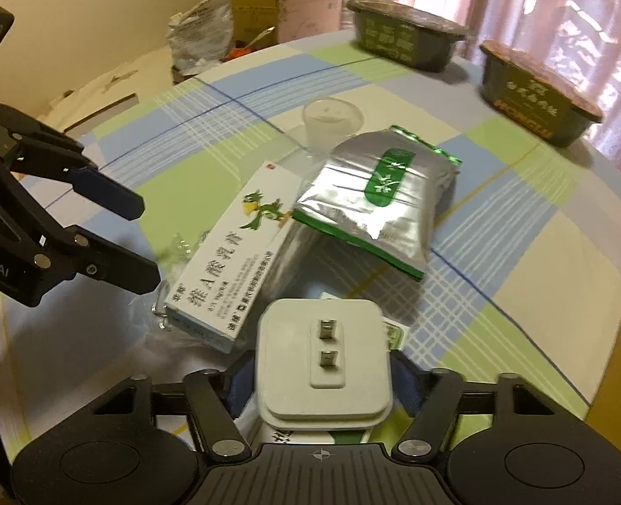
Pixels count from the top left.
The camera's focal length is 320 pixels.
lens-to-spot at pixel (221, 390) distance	91 mm
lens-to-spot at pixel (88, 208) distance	261 mm
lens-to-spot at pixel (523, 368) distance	181 mm
